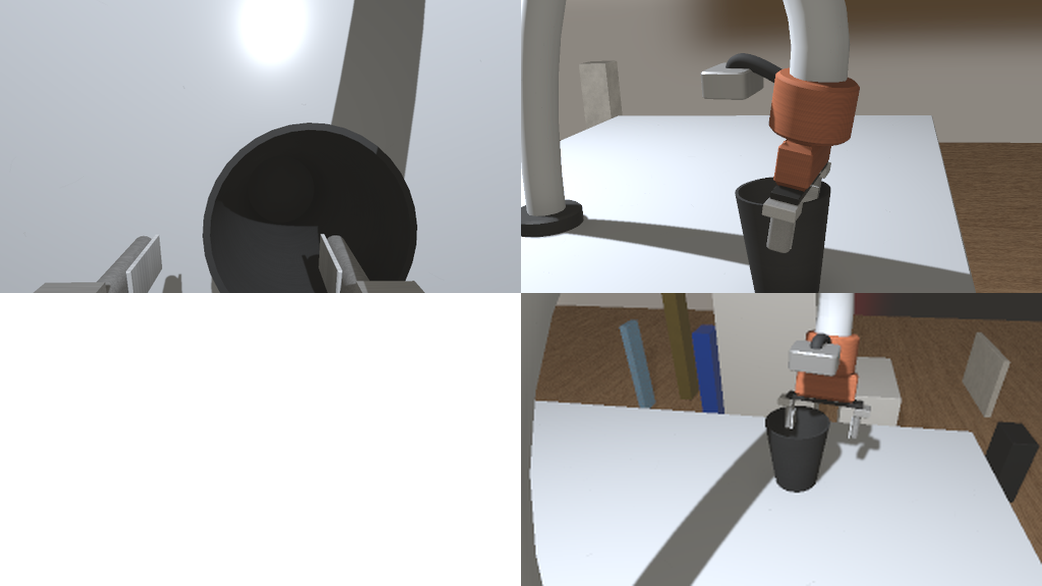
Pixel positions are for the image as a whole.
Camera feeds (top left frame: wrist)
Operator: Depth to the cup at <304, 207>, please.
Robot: 19.0 centimetres.
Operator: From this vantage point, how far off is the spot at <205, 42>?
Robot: 19.4 centimetres.
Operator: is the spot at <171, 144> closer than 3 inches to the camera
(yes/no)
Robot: No.
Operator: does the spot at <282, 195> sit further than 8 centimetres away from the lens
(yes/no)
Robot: Yes.
